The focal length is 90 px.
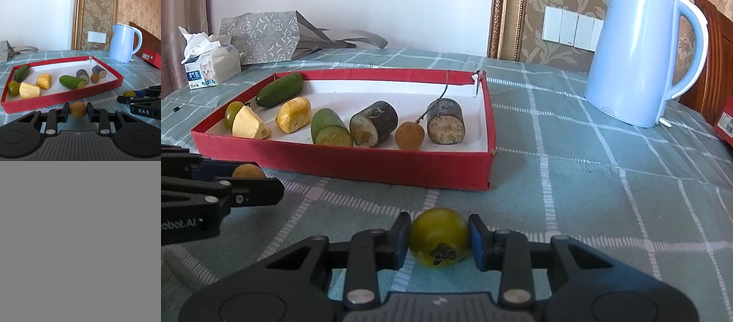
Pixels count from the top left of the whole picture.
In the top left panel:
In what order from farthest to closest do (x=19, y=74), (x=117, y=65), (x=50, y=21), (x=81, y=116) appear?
(x=50, y=21) > (x=117, y=65) > (x=19, y=74) > (x=81, y=116)

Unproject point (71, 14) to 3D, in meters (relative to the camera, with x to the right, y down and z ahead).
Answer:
(-0.066, -0.501, 0.576)

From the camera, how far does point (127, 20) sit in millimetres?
758

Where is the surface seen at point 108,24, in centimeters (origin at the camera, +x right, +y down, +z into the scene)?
(24.6, -48.8, 68.2)

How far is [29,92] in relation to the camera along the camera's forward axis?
0.178 m

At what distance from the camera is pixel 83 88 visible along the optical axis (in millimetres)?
190

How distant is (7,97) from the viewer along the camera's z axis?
162 millimetres

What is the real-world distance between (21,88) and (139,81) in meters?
0.392

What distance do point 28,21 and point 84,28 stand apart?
45.7 centimetres

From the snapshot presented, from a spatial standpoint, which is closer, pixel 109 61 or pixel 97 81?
pixel 97 81

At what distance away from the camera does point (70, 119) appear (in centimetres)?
16.1

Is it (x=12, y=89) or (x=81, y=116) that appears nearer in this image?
(x=81, y=116)

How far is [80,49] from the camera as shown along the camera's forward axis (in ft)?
2.338

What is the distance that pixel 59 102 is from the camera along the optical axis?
18.4cm

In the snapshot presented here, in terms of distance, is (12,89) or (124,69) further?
(124,69)

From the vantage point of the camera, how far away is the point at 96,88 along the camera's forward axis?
0.698 ft

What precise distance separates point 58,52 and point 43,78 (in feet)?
1.178

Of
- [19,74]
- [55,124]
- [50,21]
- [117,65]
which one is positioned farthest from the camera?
[50,21]

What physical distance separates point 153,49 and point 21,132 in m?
1.520

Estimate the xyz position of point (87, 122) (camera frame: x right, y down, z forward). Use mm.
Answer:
(14, 77, 159)

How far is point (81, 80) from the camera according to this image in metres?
0.212

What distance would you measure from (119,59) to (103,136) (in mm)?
531

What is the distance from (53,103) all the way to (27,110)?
58 millimetres
